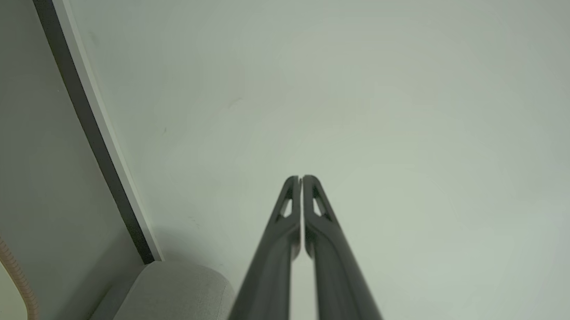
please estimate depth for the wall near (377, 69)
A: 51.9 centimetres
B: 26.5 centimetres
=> A: 51.9 centimetres
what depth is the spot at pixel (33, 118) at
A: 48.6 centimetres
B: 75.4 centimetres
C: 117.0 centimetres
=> A: 48.6 centimetres
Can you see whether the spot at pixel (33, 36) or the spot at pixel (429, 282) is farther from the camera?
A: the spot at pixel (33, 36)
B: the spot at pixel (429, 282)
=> B: the spot at pixel (429, 282)
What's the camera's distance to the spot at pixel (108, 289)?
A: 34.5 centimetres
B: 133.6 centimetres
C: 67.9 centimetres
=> C: 67.9 centimetres
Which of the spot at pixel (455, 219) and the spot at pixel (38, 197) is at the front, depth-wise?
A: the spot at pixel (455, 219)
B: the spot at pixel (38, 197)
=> B: the spot at pixel (38, 197)
